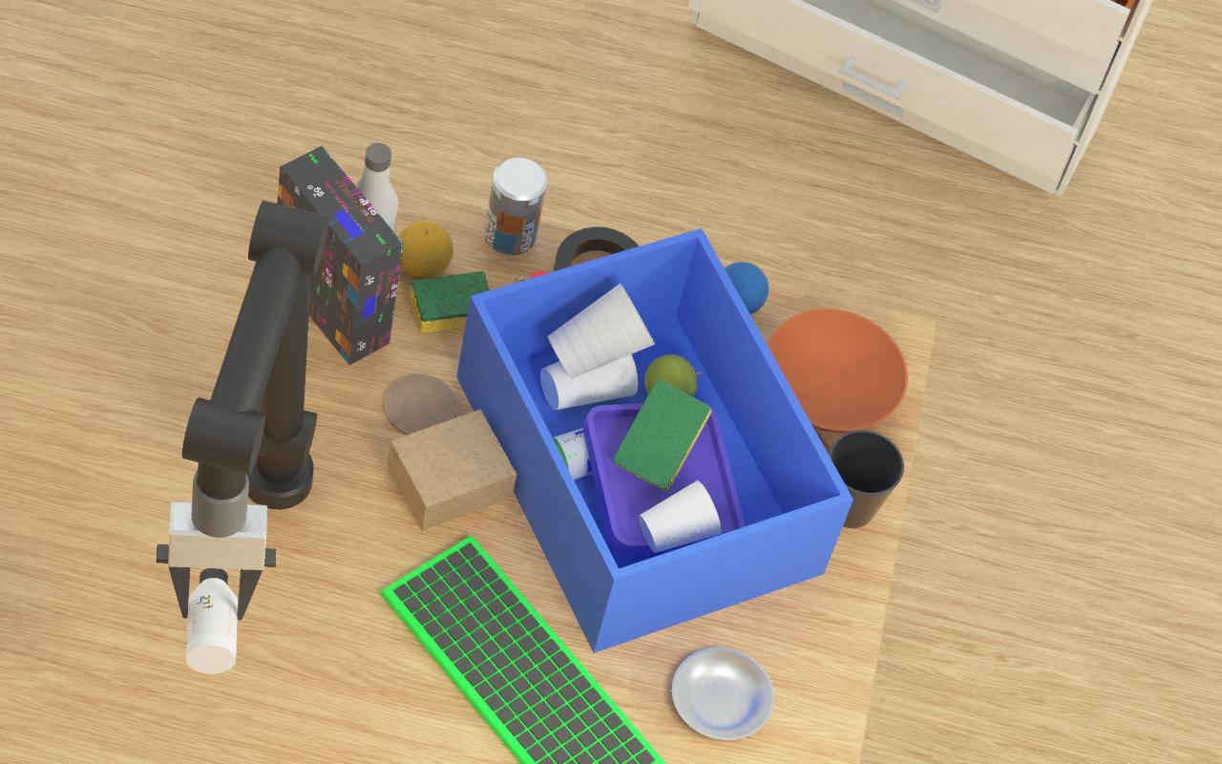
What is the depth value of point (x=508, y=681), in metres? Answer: Roughly 3.40 metres.
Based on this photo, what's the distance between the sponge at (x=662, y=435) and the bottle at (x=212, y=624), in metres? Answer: Just about 0.61 metres.
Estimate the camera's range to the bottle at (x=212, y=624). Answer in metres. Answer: That's 3.16 metres.
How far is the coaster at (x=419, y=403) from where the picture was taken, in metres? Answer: About 3.60 metres from the camera.
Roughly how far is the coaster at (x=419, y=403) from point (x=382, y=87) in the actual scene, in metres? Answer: That's roughly 1.22 metres.
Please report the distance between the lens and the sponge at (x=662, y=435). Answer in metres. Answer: Roughly 3.49 metres from the viewpoint.
